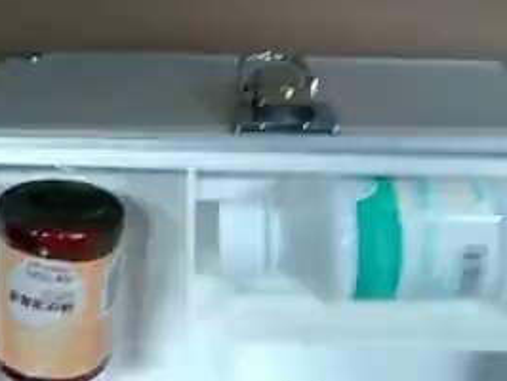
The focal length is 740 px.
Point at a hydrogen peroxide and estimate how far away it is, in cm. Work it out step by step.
Position in the image: (391, 237)
Edges: (369, 300), (371, 178)
Span in the image = √((371 - 369)² + (300 - 178)²) = 122 px
Actual span ≈ 4.0 cm
Distance = focal length · actual span / span in the image = 740 · 4.0 / 122 = 24.3 cm
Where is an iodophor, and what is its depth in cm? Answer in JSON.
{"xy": [52, 288], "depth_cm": 24.4}
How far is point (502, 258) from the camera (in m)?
0.236
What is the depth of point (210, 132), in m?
0.230
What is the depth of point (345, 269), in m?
0.238
